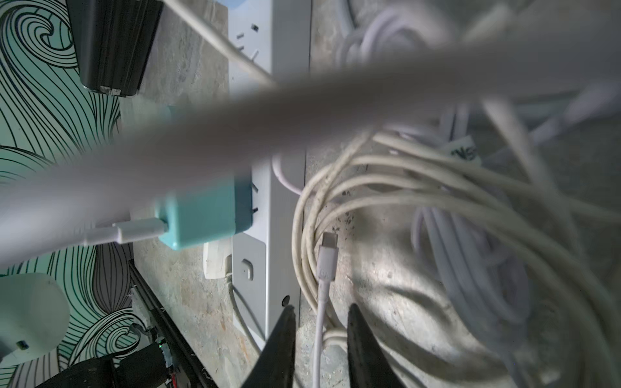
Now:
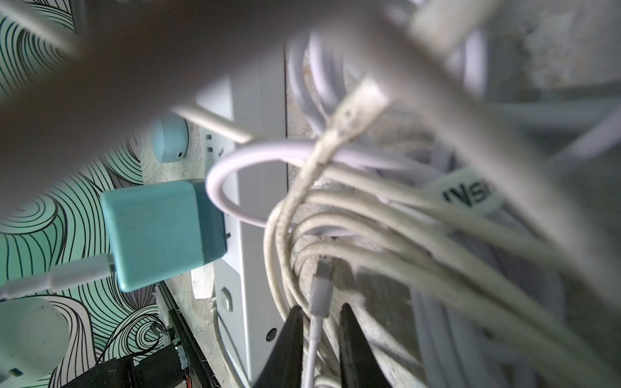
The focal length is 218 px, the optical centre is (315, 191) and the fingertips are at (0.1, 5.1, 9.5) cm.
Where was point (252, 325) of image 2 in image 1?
[273, 288]
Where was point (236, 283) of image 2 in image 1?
[259, 251]
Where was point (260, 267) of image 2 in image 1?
[287, 233]
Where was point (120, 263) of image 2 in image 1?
[174, 223]
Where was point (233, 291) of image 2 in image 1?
[254, 261]
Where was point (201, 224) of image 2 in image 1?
[235, 197]
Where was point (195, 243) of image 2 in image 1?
[230, 213]
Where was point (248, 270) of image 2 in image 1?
[274, 237]
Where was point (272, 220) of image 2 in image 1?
[311, 184]
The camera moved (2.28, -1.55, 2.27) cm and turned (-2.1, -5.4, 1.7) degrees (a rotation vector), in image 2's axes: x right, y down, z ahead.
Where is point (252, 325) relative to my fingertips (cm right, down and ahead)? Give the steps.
In image 1: (273, 288)
Lens distortion: small
With the camera's turn undone = (273, 288) rotated by (2.1, 5.4, -1.7) degrees = (297, 278)
Parallax in y = 278 − 325 = -47 px
Pixels from centre = 278 − 191 = 87 px
Depth = (focal length × move down − pixels from centre × move ahead) / parallax = (218 × (-1.55) − 87 × 2.27) / (-47) = (-337.9 − 197.49) / (-47) = -535.39 / (-47) = 11.4 cm
Right of the camera ≈ -3.3 cm
Down from the camera ≈ 6.5 cm
From the fingertips = (right, down, depth) − fingertips = (-3.3, 6.5, 11.4) − (0.1, 5.1, 9.5) = (-3.4, 1.4, 1.9) cm
Would the fingertips close on that exact spot? no
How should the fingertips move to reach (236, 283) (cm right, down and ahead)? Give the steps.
In image 1: (259, 251)
Lens distortion: small
With the camera's turn undone = (259, 251) rotated by (2.1, 5.4, -1.7) degrees = (282, 243)
Parallax in x = 282 − 236 = 46 px
Pixels from centre = 282 − 315 = -33 px
Depth = (focal length × move right − pixels from centre × move ahead) / parallax = (218 × 2.28 − (-33) × 2.27) / 46 = (497.04 − (-74.91)) / 46 = 571.95 / 46 = 12.4 cm
Right of the camera ≈ -4.5 cm
Down from the camera ≈ 4.8 cm
From the fingertips = (right, down, depth) − fingertips = (-4.5, 4.8, 12.4) − (0.1, 5.1, 9.5) = (-4.6, -0.3, 2.9) cm
Would the fingertips close on that exact spot? no
